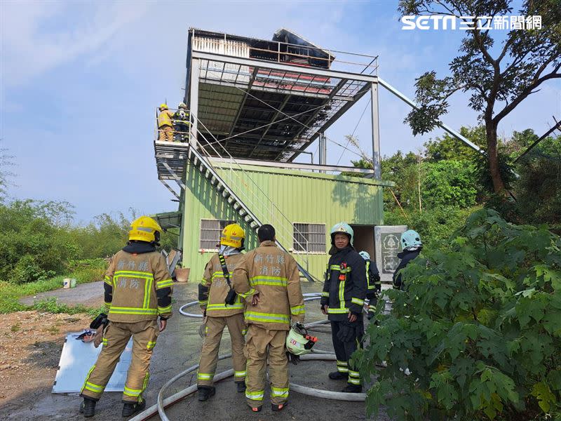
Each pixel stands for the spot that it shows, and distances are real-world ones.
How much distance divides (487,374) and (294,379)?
282 centimetres

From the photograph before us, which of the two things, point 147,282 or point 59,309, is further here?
point 59,309

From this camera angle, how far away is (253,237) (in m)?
14.1

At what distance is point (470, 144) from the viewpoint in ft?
55.1

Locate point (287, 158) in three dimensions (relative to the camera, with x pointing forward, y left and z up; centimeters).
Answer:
(2322, -44, 342)

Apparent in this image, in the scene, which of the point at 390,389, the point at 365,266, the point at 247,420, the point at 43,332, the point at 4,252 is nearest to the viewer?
the point at 390,389

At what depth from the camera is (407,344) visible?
2.59 m

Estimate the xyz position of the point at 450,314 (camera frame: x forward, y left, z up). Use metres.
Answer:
(2.74, -1.31, -0.80)

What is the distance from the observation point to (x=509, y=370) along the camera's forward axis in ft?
7.09

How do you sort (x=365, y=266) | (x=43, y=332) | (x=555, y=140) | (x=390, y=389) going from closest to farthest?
(x=390, y=389) < (x=365, y=266) < (x=43, y=332) < (x=555, y=140)

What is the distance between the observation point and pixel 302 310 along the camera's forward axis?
3826 mm

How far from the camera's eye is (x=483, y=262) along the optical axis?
3.10 m

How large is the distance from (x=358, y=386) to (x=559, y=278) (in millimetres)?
2373

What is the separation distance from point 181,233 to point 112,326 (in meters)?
11.2

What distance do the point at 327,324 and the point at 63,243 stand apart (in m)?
16.9

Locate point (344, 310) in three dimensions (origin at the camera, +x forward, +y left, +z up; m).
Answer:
(3.99, -0.72, -1.12)

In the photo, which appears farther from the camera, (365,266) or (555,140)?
(555,140)

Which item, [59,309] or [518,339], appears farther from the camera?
[59,309]

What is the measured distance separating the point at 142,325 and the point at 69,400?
1360 millimetres

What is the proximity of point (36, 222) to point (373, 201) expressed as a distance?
1784 cm

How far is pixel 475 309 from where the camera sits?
2.72m

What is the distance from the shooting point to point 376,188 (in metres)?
15.7

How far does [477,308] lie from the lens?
2.75 meters
